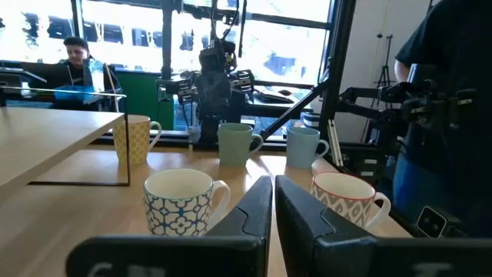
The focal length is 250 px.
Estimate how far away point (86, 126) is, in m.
0.36
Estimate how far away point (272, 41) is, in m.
3.16
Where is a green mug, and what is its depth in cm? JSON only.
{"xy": [234, 133], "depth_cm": 61.5}
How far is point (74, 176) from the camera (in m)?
0.52
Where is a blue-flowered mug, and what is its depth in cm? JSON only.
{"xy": [180, 189], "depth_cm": 31.6}
